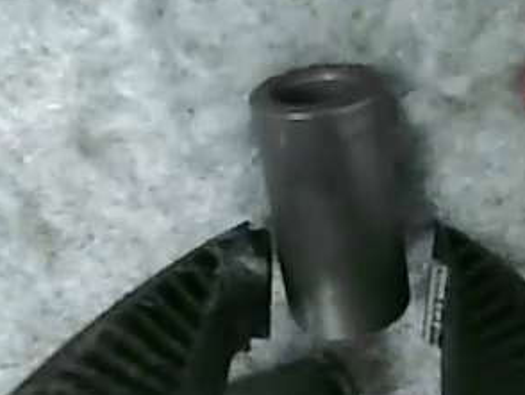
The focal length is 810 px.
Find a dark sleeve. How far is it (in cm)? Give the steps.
Position in the image: (329, 192)
Edge pixels: (317, 65), (369, 335)
Size in the image = sqrt((369 - 317)^2 + (335 - 65)^2) = 275 px
Actual size ≈ 4.0 cm
Depth = focal length * actual size / size in the image = 810 * 4.0 / 275 = 11.8 cm
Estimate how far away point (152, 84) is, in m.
0.123
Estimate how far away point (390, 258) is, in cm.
11.6
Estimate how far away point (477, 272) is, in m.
0.118
